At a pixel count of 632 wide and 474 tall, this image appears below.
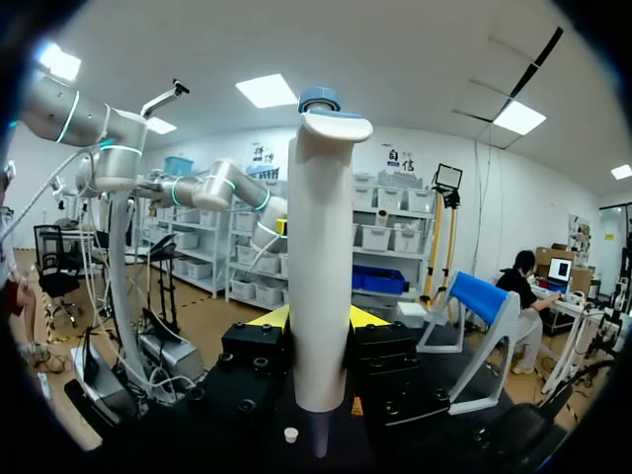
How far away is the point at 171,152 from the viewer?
3.621 meters

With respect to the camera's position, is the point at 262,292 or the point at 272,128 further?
the point at 272,128

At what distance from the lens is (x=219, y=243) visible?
2.791 meters

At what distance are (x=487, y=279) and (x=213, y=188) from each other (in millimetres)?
3166

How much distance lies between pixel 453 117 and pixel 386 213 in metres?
1.603

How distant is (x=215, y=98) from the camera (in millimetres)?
2089

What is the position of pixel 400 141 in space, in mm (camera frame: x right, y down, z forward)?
(1084, -1206, 2493)

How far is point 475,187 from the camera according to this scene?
7.271 ft

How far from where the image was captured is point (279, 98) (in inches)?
83.77

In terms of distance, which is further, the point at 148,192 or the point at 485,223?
the point at 485,223

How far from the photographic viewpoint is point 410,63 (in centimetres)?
127.1

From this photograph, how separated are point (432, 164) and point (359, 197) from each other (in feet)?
3.927

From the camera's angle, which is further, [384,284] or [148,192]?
[384,284]

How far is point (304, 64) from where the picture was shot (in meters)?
1.532

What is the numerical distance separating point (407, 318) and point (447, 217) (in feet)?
6.923

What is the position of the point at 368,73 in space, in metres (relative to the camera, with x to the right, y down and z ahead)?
(0.470, -1.523, 1.558)

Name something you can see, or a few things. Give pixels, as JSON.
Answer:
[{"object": "pipette", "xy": [322, 246]}]

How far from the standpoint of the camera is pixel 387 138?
2.538m
